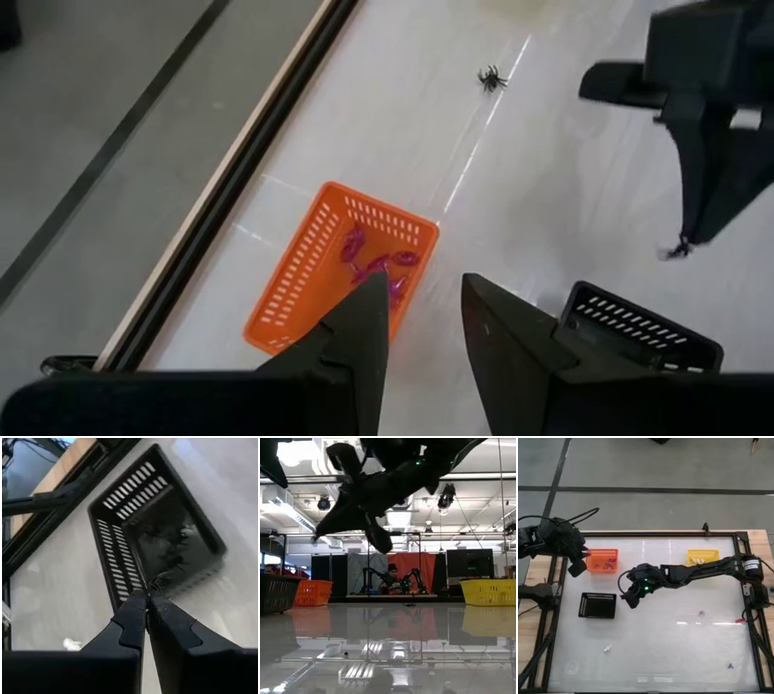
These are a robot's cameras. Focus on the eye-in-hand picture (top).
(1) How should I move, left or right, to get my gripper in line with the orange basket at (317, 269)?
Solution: Left.
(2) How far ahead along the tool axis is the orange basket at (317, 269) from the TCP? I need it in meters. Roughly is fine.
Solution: 0.25 m.
